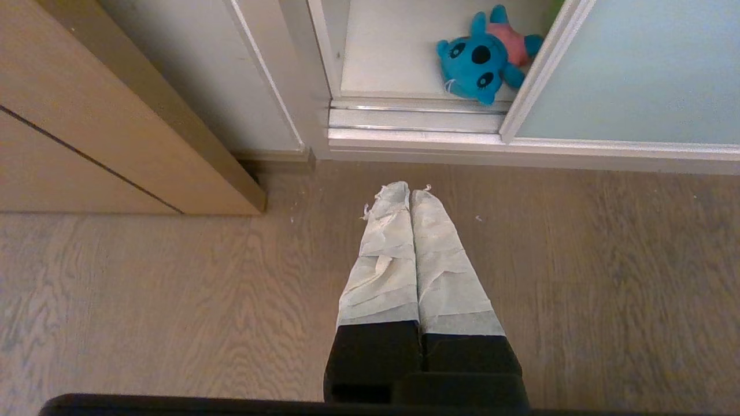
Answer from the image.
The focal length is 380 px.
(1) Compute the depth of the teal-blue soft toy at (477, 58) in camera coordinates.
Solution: ~65.9 cm
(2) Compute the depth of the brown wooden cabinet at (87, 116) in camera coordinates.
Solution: ~39.6 cm
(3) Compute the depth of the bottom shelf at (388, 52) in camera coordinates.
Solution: ~76.9 cm
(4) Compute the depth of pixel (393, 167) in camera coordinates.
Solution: ~77.8 cm
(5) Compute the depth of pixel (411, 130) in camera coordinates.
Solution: ~72.6 cm
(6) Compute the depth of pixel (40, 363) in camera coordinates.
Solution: ~68.5 cm
